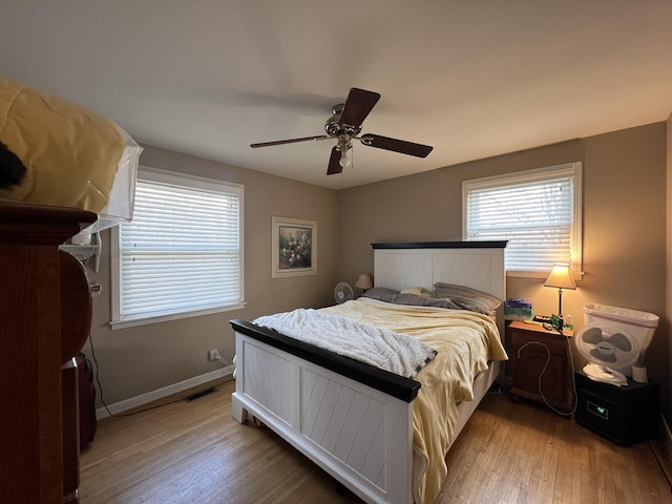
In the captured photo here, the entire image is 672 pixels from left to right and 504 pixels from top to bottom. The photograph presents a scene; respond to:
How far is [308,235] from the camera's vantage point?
4.11 m

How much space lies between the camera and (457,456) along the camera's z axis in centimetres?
189

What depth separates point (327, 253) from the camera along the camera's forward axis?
444cm

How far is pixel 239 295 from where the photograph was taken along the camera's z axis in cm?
333

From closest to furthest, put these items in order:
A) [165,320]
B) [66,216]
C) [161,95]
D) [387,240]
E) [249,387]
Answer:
[66,216]
[161,95]
[249,387]
[165,320]
[387,240]

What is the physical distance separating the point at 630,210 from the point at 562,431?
6.27 ft

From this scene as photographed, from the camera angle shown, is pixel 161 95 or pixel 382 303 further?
pixel 382 303

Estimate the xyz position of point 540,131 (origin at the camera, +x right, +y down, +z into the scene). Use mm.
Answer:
(1786, -1051, 2387)

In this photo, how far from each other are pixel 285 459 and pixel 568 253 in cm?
302

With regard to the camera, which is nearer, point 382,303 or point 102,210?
point 102,210

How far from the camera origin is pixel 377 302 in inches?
126

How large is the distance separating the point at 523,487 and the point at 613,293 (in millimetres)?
1838

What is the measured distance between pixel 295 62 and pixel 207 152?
1.73m

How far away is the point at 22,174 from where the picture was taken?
427mm

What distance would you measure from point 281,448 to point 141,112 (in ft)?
8.76

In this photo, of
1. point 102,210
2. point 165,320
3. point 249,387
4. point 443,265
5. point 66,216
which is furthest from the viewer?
point 443,265

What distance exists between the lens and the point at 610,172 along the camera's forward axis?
2.41m

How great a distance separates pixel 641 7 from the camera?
118 centimetres

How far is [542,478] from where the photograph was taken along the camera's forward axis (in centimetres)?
171

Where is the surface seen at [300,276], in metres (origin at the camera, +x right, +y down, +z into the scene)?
(-0.52, 0.36, 4.02)

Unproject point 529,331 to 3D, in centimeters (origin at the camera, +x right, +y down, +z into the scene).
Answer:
(177, 73, 250)

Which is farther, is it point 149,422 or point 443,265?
point 443,265

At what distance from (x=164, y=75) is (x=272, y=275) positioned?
2474 millimetres
